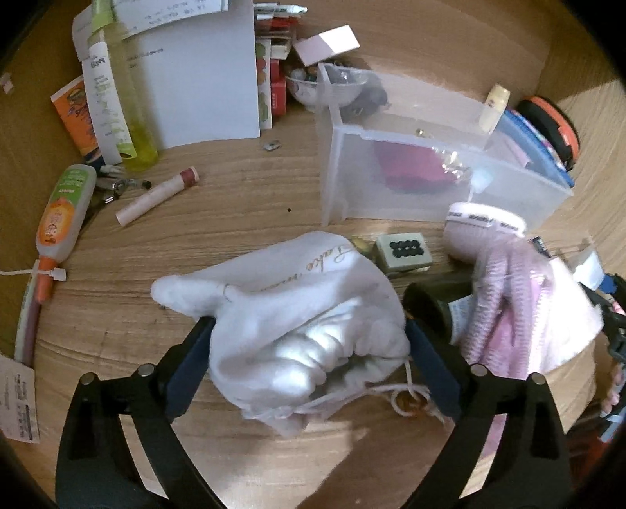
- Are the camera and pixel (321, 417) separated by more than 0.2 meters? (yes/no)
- No
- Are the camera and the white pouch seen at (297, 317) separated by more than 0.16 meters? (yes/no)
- No
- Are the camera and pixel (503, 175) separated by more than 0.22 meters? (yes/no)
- No
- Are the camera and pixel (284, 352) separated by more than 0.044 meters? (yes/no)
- Yes
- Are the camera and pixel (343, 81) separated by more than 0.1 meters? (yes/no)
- Yes
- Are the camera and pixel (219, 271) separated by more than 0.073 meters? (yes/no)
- Yes
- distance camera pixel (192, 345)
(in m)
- 0.079 meters
